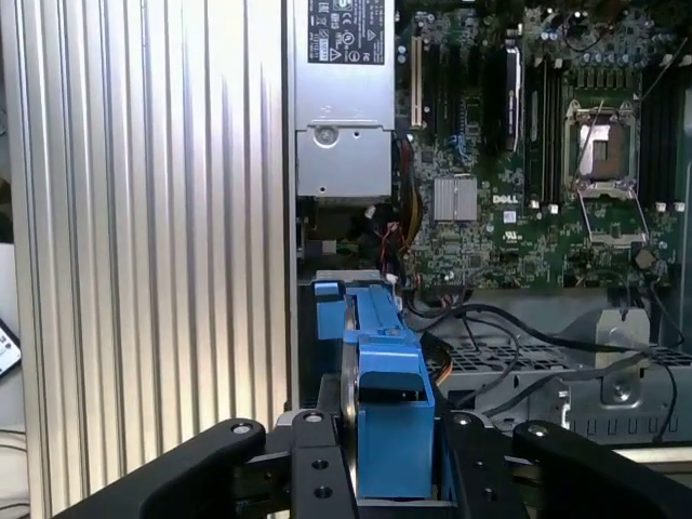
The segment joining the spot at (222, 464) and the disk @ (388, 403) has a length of 4 cm.
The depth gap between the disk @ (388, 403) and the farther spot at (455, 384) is 25 cm.
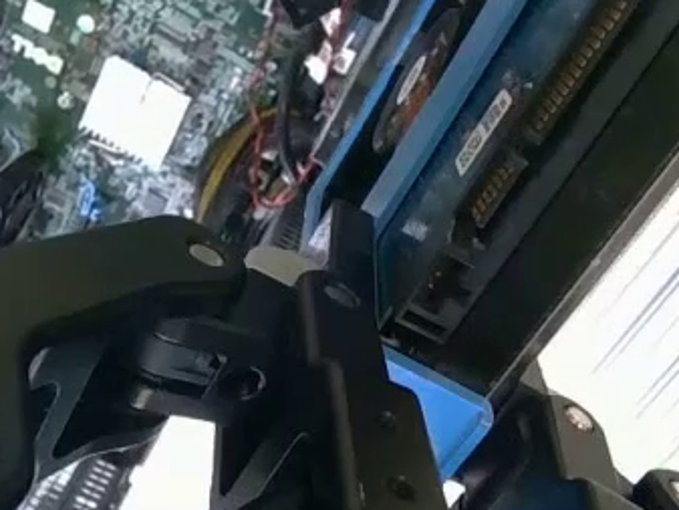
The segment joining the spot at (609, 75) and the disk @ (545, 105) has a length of 1 cm.
